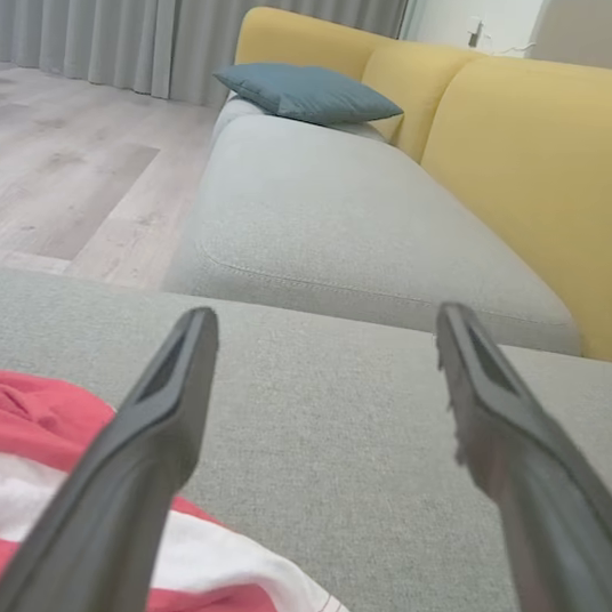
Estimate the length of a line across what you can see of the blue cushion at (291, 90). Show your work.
True span: about 64.7 cm
Edge pixels: (214, 75), (402, 112)
Span in pixels = sqrt((402 - 214)^2 + (112 - 75)^2) = 192 px
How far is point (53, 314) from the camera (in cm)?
41.3
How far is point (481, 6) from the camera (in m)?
2.299
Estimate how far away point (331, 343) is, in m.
0.462
